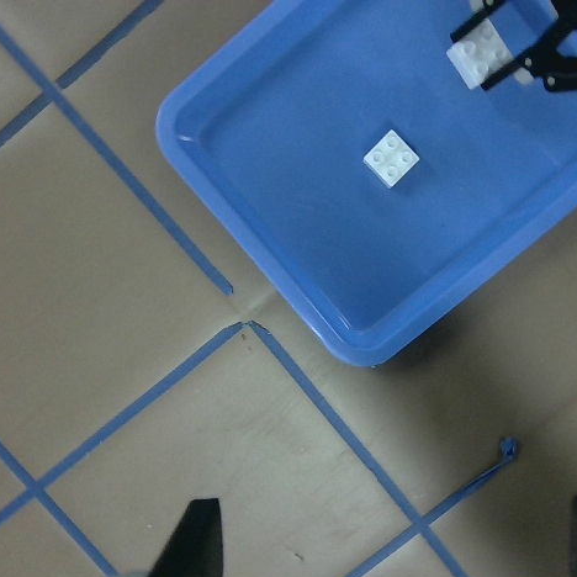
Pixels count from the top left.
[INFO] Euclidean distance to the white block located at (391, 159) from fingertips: 0.341 meters
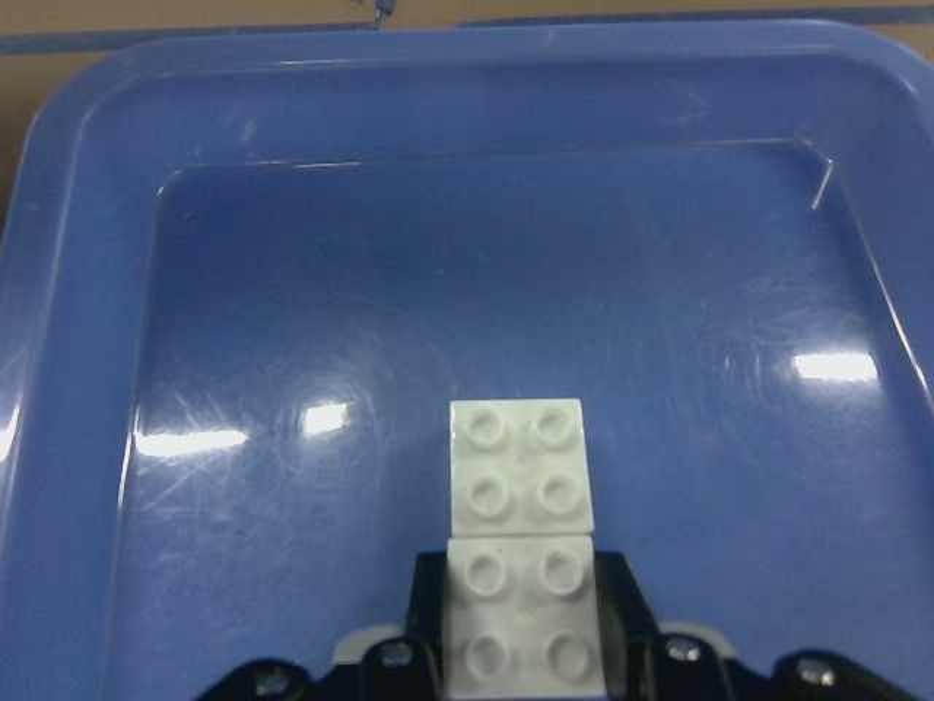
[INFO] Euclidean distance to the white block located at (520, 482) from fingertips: 0.029 meters
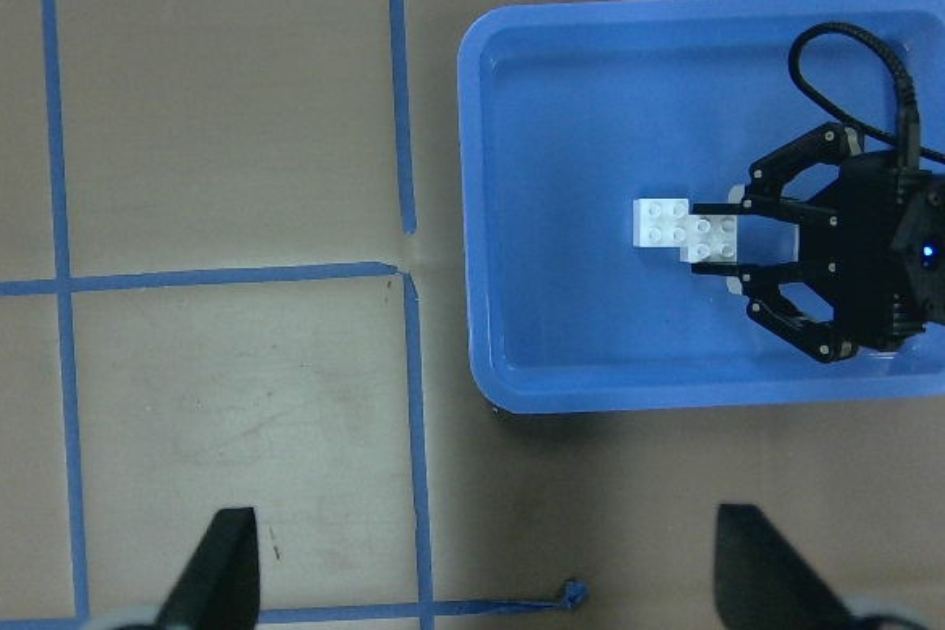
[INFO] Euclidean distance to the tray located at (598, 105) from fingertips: 0.401 meters
